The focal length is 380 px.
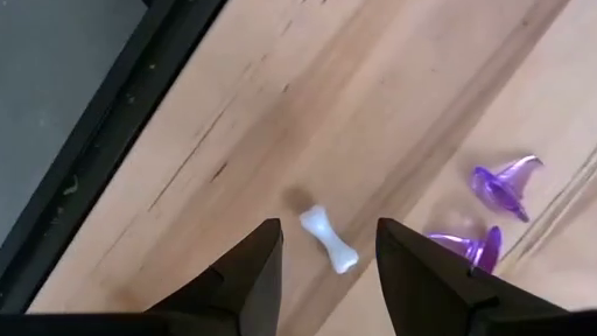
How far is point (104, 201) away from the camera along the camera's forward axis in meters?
0.138

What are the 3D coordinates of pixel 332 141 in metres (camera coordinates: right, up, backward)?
(0.012, 0.009, -0.131)

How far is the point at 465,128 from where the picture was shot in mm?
129

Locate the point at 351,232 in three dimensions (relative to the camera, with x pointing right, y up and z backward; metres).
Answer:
(0.019, -0.023, -0.134)

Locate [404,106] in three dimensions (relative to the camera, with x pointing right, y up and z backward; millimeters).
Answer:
(36, 21, -129)

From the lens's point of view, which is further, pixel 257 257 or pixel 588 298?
pixel 588 298

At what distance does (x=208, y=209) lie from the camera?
13.6 centimetres

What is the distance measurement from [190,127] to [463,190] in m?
0.098

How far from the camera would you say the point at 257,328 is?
70mm

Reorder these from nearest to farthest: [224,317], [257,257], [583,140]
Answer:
[224,317], [257,257], [583,140]

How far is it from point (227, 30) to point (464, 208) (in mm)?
103

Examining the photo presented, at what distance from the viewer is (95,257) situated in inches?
5.51

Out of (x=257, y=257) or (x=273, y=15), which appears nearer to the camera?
(x=257, y=257)

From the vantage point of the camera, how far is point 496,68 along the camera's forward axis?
126mm

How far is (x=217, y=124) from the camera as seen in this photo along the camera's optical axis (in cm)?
13.3

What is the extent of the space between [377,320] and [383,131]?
6.8 centimetres

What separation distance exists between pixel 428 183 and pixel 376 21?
5.8 cm

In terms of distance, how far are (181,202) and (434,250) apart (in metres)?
0.090

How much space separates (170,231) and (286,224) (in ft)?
0.139

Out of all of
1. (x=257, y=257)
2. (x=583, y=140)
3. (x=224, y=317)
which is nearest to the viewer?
(x=224, y=317)

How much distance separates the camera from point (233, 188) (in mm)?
135

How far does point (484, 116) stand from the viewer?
0.128 meters

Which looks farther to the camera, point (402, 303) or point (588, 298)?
point (588, 298)
